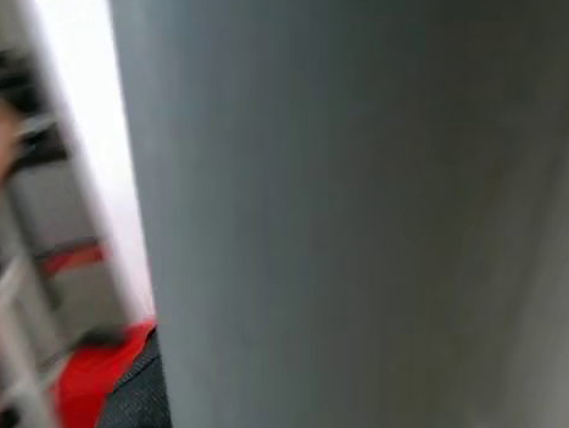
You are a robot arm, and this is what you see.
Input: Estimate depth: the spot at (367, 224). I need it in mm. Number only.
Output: 43
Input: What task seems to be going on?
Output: The task isn't clear, because a plain grey surface blocks most of the view.
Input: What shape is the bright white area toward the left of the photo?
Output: It is a long, slanted strip that narrows toward the bottom.
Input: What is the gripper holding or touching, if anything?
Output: Can't tell; no gripper is clearly visible
